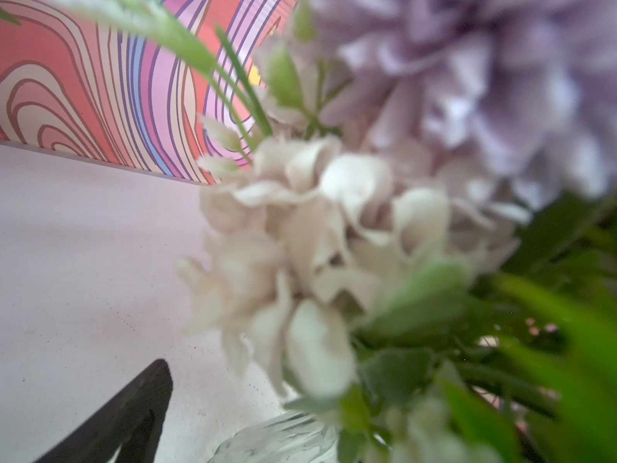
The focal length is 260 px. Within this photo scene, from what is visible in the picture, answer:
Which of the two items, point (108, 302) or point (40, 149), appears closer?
point (108, 302)

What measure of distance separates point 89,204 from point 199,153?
0.231 m

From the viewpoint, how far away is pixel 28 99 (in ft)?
1.146

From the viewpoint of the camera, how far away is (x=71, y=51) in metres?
0.342

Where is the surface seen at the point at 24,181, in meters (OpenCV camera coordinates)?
(-0.375, -0.061, 0.320)

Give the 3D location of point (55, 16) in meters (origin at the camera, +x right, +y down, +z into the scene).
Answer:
(-0.330, -0.261, 0.315)

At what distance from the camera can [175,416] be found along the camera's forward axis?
25.4cm

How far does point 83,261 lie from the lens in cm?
30.0

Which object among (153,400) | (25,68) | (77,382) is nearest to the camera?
(153,400)

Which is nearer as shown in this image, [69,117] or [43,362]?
[43,362]

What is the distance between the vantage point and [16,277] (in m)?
0.251

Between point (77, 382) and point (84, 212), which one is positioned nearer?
point (77, 382)

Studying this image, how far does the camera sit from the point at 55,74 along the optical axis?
0.348 metres

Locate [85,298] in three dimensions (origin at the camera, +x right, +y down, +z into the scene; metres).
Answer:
(-0.248, 0.069, 0.275)

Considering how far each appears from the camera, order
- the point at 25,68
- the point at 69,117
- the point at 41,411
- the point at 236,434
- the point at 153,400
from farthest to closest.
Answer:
the point at 69,117 > the point at 25,68 > the point at 236,434 > the point at 41,411 > the point at 153,400

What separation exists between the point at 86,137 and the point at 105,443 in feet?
1.703

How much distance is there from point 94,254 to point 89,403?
0.538ft

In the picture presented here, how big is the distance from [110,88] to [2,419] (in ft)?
1.342

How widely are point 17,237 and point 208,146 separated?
0.333 meters

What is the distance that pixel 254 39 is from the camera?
451mm

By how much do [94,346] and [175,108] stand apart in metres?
0.379

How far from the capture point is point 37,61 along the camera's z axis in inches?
13.03

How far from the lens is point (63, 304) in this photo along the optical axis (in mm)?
260
